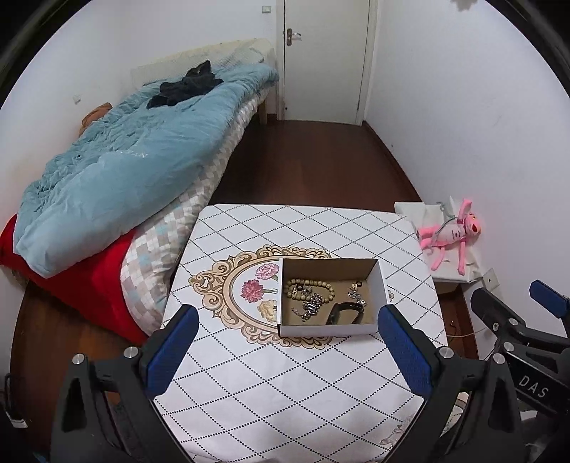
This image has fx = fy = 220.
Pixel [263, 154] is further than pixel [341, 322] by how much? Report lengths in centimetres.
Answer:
Just about 121.5 centimeters.
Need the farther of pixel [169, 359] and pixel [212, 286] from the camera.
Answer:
Pixel [212, 286] lies farther out.
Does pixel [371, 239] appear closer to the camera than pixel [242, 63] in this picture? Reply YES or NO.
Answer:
YES
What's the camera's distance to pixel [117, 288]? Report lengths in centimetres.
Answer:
I'd estimate 36.2 centimeters.
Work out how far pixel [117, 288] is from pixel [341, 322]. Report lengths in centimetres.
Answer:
About 46.8 centimeters.
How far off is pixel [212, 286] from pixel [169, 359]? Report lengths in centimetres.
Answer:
Best guess: 34.5 centimeters.
